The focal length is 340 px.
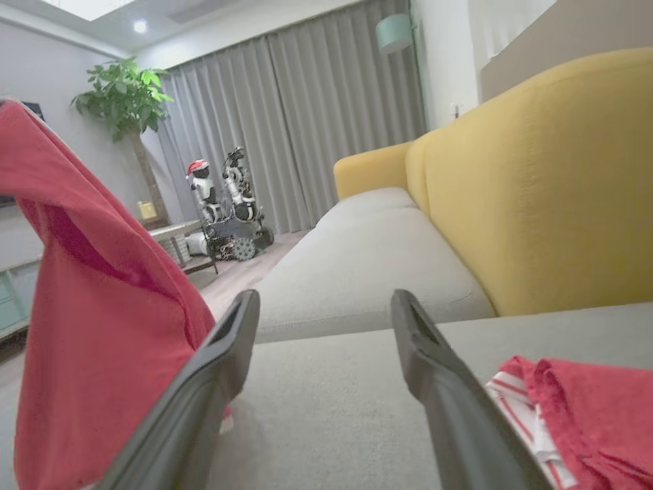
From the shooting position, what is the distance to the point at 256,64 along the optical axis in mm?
3636

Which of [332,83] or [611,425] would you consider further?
[332,83]

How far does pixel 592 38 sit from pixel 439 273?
2.098ft

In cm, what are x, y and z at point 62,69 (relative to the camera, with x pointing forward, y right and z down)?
(284.9, -222.9, -148.5)

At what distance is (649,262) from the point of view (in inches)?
18.74

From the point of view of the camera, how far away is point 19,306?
1873 millimetres

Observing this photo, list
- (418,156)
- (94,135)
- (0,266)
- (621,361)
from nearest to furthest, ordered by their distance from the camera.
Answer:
(621,361), (418,156), (0,266), (94,135)

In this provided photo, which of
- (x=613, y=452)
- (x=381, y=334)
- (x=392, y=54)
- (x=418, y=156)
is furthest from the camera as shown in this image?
(x=392, y=54)

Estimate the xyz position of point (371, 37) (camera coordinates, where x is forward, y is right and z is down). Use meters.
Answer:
(3.416, 0.440, -2.009)

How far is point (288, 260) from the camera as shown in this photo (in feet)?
3.491

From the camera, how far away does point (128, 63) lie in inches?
126.20

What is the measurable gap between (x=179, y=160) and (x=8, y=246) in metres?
2.102

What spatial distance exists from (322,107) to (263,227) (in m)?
1.420

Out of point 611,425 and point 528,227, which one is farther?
point 528,227

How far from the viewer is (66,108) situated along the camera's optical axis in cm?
281.1

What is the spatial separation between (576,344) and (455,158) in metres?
0.625

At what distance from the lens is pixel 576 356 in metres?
0.314

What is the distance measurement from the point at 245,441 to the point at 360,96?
3685 mm

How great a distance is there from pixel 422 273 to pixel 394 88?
3242mm

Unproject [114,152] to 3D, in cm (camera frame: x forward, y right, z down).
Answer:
(323.9, -203.2, -88.2)

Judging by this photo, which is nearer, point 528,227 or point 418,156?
point 528,227

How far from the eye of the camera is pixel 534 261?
0.520m

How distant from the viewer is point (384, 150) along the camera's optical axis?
2862mm
